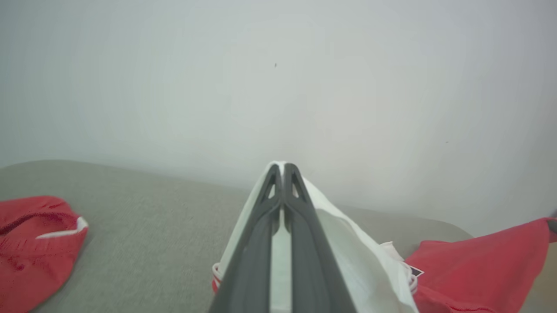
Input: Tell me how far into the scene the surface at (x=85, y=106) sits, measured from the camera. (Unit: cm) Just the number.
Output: 45.6
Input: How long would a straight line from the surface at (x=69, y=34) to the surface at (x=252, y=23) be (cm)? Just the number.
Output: 37.2
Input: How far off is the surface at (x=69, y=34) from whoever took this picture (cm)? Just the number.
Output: 39.8
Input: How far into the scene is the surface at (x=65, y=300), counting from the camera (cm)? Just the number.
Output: 19.5
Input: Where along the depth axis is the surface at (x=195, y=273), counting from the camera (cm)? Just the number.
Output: 26.5
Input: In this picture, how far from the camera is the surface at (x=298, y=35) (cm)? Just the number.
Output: 46.7
